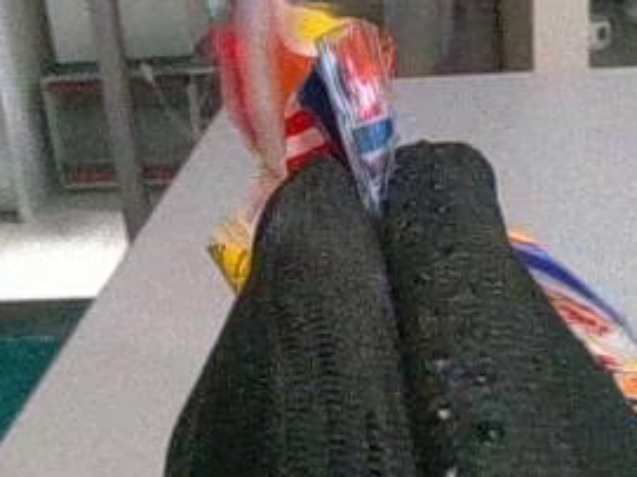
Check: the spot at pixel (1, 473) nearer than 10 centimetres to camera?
nope

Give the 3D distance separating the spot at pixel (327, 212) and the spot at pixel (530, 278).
about 1.8 centimetres

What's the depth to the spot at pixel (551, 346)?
about 6.8 centimetres

